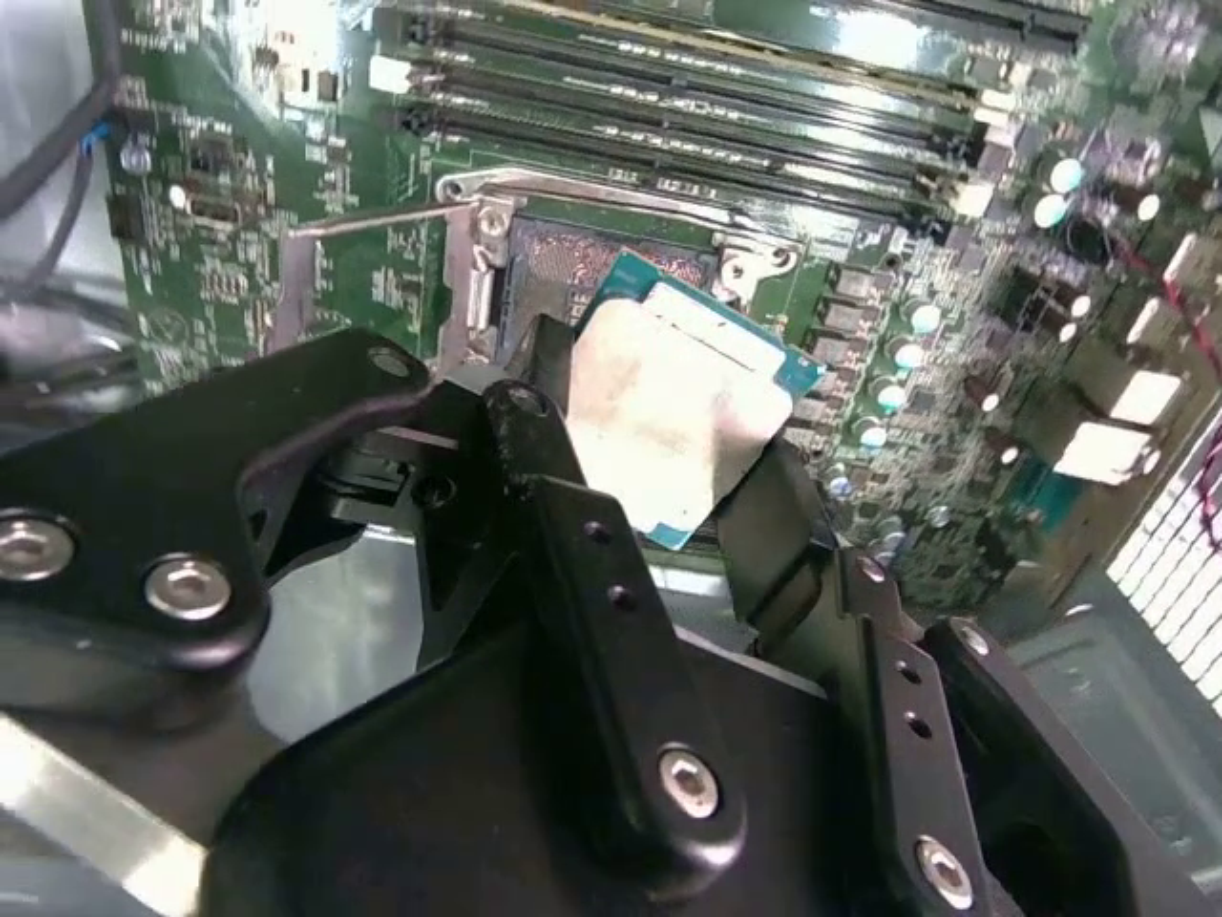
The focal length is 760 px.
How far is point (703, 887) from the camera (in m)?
0.061
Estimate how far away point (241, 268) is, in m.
0.225
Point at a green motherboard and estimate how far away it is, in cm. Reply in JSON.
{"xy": [957, 195], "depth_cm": 19.2}
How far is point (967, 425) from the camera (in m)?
0.246
